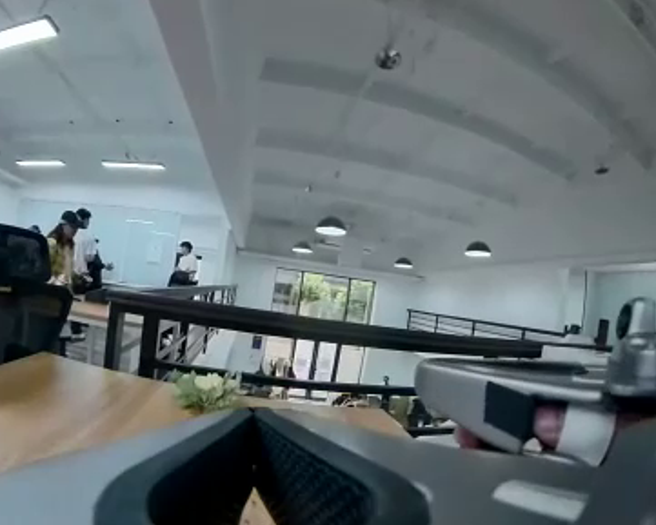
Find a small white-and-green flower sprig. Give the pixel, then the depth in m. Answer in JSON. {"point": [206, 389], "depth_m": 0.6}
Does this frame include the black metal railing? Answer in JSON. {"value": true}
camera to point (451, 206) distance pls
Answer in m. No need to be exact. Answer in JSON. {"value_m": 6.3}
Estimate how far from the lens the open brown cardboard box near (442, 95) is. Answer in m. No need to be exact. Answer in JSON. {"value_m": null}
